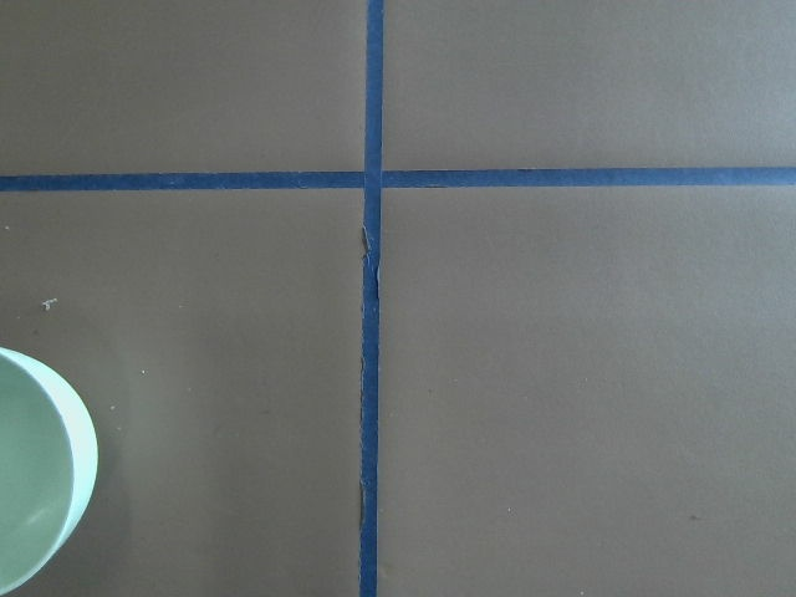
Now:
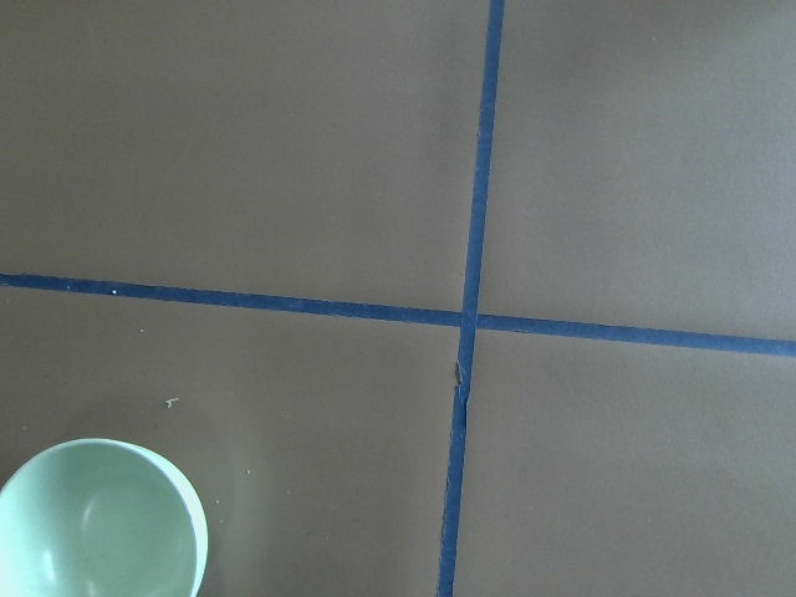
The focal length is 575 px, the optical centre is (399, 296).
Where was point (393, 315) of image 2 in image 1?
[287, 182]
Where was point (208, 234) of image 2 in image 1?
[69, 110]
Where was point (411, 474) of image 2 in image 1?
[322, 356]
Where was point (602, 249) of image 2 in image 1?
[518, 83]
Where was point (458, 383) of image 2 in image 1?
[366, 251]
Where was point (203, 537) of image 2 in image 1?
[87, 446]
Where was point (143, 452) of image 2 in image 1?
[2, 350]
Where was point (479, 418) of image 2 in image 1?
[392, 288]
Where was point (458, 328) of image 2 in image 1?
[361, 190]
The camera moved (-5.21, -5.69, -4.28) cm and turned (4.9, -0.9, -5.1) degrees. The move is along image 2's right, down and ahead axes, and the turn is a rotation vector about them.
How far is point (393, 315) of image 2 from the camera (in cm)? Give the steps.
Same point in image 1: (287, 182)
Lens distortion: small
Corrected for the turn = (287, 182) rotated by (-4.9, 0.9, 5.1) degrees = (306, 224)
Disparity in y = 224 - 315 = -91 px
Pixels from centre = 224 - 296 = -72 px
Depth = (focal length × move down - pixels from centre × move ahead) / disparity = (575 × (-5.69) - (-72) × (-4.28)) / (-91) = (-3271.75 - 308.16) / (-91) = -3579.91 / (-91) = 39.3 cm
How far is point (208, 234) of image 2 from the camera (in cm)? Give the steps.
Same point in image 1: (69, 110)
Lens distortion: small
Corrected for the turn = (69, 110) rotated by (-4.9, 0.9, 5.1) degrees = (104, 137)
Disparity in x = 104 - 208 = -104 px
Pixels from centre = 104 - 399 = -295 px
Depth = (focal length × move right - pixels from centre × move ahead) / disparity = (575 × (-5.21) - (-295) × (-4.28)) / (-104) = (-2995.75 - 1262.6) / (-104) = -4258.35 / (-104) = 40.9 cm
